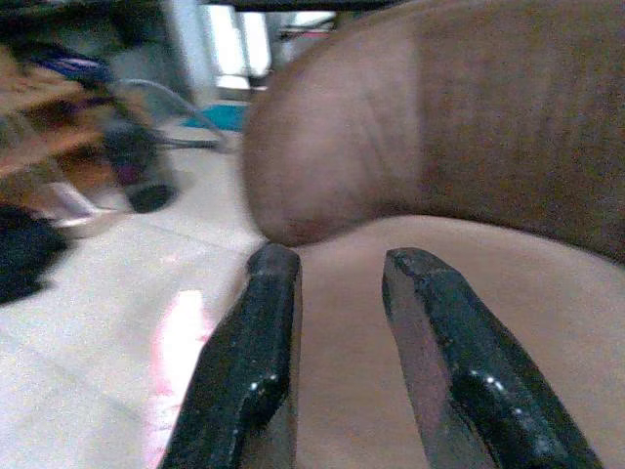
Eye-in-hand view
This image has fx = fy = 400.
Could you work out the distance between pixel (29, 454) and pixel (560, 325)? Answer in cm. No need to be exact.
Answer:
They're about 100 cm apart.
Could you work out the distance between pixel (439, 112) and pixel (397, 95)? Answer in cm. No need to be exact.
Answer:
They're about 8 cm apart.
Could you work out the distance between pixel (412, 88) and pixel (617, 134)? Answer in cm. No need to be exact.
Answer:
They're about 30 cm apart.
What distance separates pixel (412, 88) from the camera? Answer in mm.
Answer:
659 mm from the camera.
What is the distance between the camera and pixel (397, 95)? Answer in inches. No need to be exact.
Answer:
It's roughly 26 in from the lens.
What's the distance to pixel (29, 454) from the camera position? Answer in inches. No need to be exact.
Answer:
Roughly 32 in from the viewpoint.
